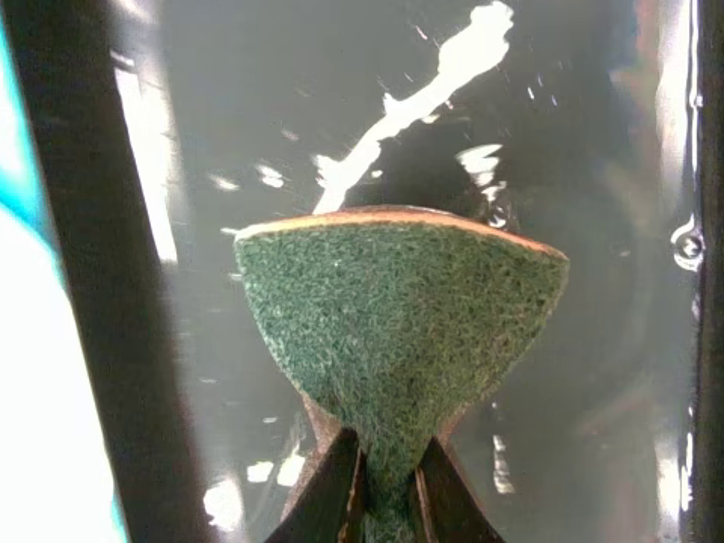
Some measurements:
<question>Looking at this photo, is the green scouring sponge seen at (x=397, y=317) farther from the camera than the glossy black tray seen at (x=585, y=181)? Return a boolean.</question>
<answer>false</answer>
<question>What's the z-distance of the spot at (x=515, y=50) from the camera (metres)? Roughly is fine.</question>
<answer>around 0.14 metres</answer>
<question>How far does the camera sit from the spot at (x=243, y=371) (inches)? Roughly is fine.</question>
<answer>around 7 inches</answer>
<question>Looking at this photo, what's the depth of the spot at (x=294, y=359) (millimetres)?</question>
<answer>around 85 millimetres</answer>
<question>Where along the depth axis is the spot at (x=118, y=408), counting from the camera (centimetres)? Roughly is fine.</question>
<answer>around 15 centimetres</answer>
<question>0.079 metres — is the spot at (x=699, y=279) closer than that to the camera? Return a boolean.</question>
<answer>false</answer>
